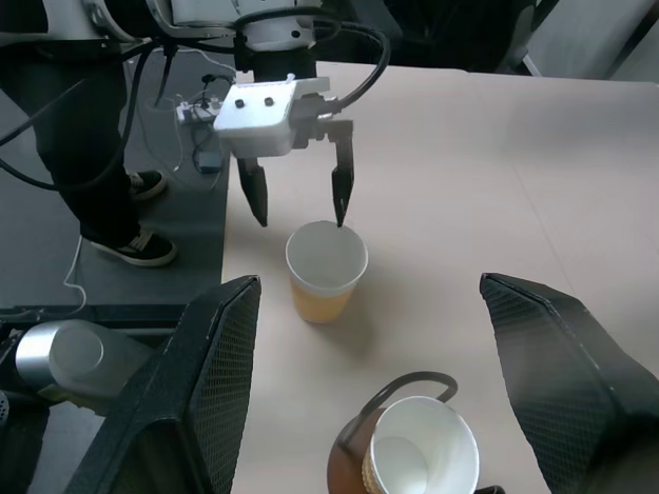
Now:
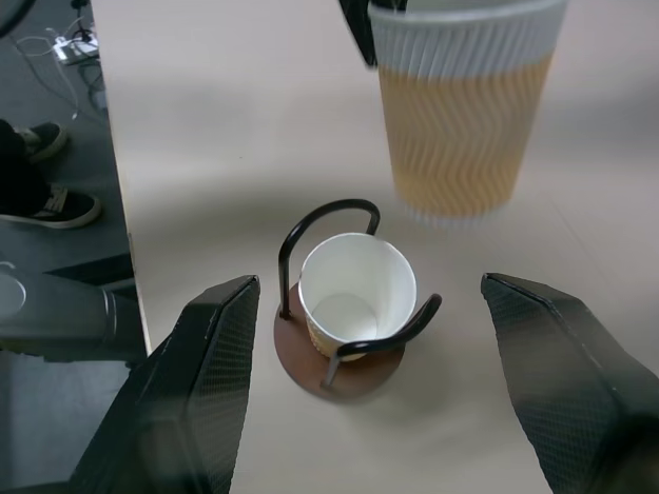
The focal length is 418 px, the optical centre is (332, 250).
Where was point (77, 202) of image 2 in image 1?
[157, 245]
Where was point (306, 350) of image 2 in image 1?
[355, 488]
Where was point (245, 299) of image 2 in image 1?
on the gripper
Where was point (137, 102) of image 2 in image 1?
hidden
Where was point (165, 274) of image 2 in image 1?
hidden
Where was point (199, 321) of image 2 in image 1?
on the gripper
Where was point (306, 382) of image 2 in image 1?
out of view
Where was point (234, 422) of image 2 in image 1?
on the gripper
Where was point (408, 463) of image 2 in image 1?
out of view
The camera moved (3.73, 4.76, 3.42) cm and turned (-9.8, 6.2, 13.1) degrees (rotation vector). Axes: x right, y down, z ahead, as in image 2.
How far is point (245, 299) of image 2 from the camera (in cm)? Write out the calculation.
In image 1: it moves with the camera, so can't triangulate
Depth ≈ 8.9 cm
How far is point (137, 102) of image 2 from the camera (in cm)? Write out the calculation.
In image 1: hidden, so can't triangulate
Depth ≈ 41.9 cm
